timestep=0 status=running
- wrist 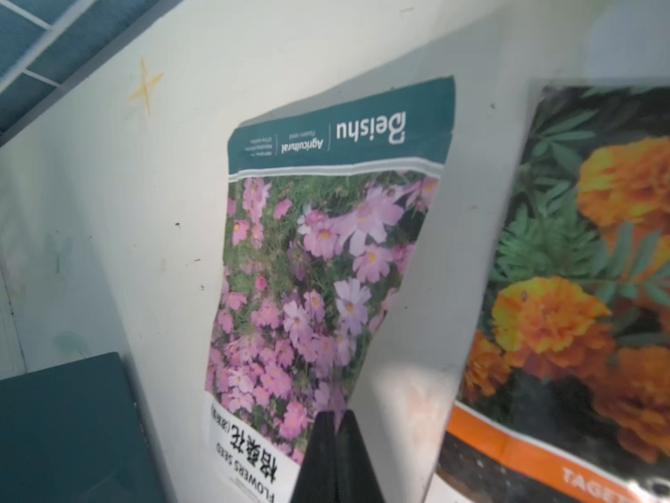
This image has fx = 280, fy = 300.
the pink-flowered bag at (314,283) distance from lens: 99 millimetres.
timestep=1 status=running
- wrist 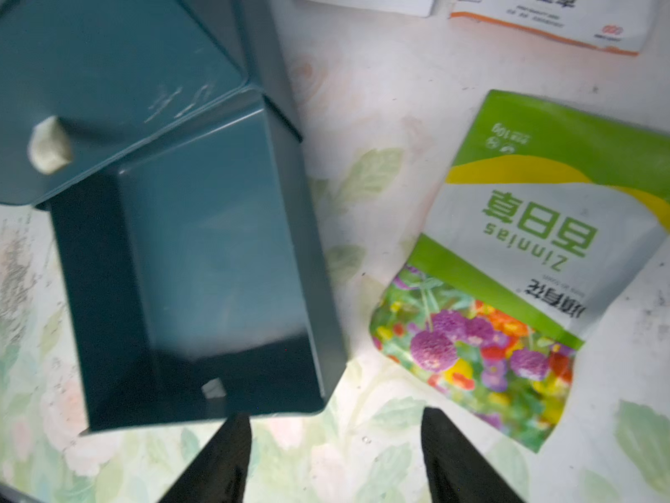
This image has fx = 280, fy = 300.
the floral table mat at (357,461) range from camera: 207 millimetres.
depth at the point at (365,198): 209 millimetres.
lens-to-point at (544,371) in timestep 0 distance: 91 millimetres.
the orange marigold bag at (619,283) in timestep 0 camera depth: 84 millimetres.
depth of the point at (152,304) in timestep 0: 174 millimetres.
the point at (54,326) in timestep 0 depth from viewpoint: 223 millimetres.
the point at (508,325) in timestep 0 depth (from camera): 96 millimetres.
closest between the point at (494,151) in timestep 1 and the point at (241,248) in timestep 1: The point at (494,151) in timestep 1.
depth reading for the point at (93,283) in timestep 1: 221 millimetres.
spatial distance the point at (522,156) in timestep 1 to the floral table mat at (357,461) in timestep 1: 225 millimetres.
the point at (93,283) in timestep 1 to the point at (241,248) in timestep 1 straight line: 120 millimetres.
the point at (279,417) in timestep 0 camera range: 108 millimetres.
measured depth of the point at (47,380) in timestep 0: 143 millimetres.
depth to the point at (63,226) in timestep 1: 209 millimetres.
